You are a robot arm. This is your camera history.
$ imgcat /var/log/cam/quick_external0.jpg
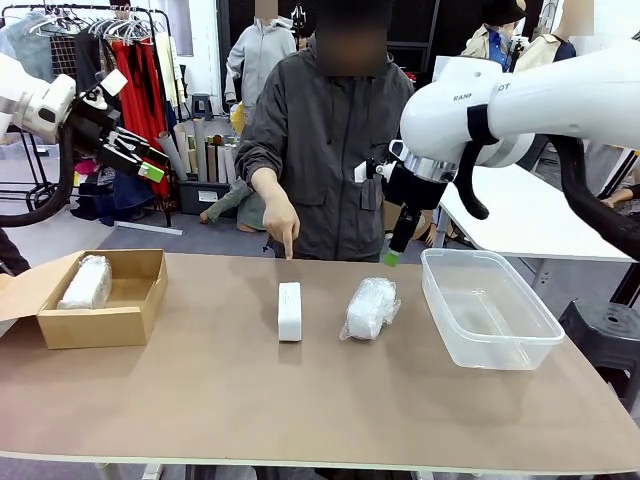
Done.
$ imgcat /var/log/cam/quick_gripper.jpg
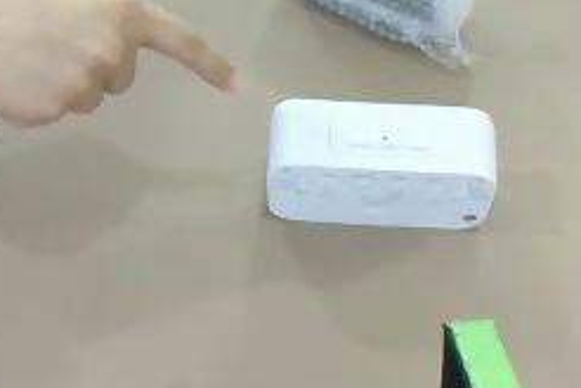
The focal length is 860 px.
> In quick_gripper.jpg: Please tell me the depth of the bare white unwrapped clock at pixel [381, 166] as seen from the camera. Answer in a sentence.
I'd estimate 47.9 centimeters.
